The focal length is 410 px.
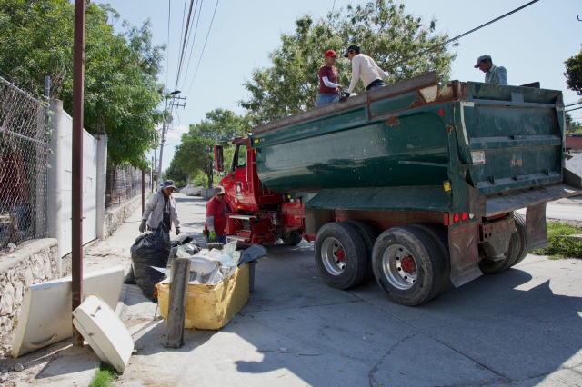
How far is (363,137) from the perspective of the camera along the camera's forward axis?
5492 millimetres

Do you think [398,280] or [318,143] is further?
[318,143]

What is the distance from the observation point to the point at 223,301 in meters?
4.46

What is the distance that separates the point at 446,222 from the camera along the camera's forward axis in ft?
15.4

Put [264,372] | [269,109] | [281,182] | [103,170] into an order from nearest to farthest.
[264,372]
[281,182]
[103,170]
[269,109]

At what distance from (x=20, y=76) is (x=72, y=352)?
23.9 ft

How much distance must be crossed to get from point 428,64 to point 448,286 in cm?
1240

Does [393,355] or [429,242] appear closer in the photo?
[393,355]

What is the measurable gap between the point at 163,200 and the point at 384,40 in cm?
1144

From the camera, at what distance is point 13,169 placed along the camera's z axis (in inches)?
197

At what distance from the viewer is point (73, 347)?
384 cm

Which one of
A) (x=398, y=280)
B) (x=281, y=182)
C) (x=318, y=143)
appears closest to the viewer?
(x=398, y=280)

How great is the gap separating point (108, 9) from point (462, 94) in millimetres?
14900

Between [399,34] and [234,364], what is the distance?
1477 centimetres

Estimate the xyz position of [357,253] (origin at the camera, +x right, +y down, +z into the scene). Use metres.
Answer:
(0.92, 0.82, 5.68)

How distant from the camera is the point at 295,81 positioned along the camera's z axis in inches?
553

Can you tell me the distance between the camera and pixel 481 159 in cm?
459

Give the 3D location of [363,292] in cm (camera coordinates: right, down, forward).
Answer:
(103, 141, 586)

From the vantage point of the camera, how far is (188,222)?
16688 mm

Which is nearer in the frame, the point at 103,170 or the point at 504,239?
the point at 504,239

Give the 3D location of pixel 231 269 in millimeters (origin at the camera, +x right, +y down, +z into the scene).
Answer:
(-693, 884, 4785)

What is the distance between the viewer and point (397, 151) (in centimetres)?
509

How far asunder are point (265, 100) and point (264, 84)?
74cm
